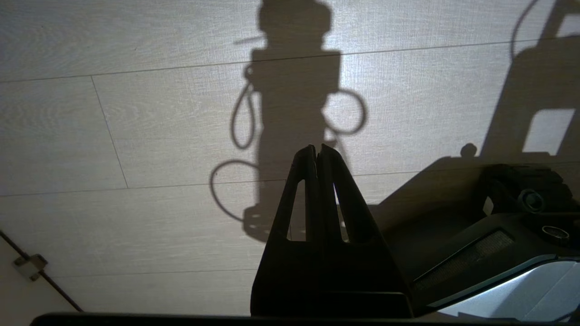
Find the depth of the spot at (423, 158). A rough figure will do.

0.49 m from the camera.

Is the spot at (497, 139) more in the foreground than the spot at (561, 299)? Yes or no?

no

Nearer to camera: the spot at (186, 83), or the spot at (555, 209)?

That's the spot at (555, 209).

What's the range from the camera to the spot at (387, 21)? A rough figure will do.

Somewhere near 0.41 m.

Measure the straight-line distance from the spot at (555, 209) to the spot at (561, 299). A rough figure will do.

It's about 0.11 m.

How far from the camera would you say the spot at (97, 60) is? A rough figure will do.

It's 0.44 m away.

Please compute the straight-line distance between the spot at (97, 60) and the spot at (387, 21). A rough figure will do.

Best guess: 0.43 m.

